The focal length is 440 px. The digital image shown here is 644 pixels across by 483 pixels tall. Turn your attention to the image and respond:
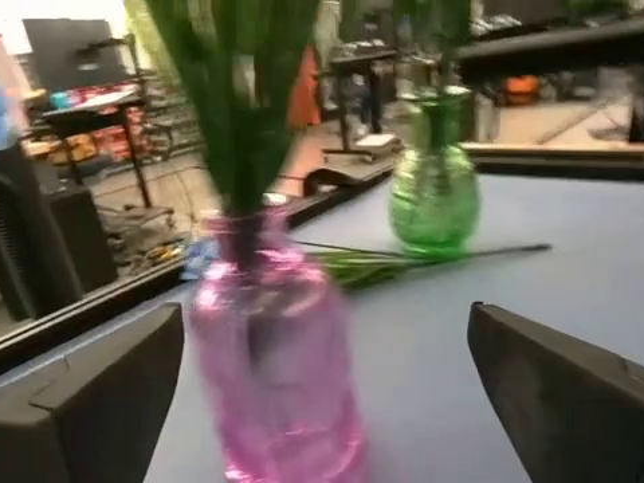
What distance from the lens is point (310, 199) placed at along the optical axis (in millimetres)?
531

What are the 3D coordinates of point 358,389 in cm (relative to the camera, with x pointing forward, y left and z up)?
(24.3, -2.0, -8.2)

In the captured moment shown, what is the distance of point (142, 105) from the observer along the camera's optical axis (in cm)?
306.7

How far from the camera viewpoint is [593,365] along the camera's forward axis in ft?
0.246

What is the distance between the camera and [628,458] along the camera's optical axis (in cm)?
6.6

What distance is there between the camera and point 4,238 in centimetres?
104.2

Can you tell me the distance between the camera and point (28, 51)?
248.6 cm

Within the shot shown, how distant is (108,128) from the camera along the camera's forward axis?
3.100 metres

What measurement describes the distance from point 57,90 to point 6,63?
106.6cm

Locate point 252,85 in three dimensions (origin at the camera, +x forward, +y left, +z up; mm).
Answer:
(133, 21, 48)

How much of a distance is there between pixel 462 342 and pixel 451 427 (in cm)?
6.8

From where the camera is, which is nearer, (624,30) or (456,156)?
(456,156)

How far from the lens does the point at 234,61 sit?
0.127 meters

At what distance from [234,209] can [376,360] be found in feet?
0.516

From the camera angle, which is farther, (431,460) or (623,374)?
(431,460)

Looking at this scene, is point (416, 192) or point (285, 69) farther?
point (416, 192)

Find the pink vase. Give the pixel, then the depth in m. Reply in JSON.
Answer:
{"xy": [274, 362], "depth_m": 0.151}

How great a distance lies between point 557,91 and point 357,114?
1.876 metres
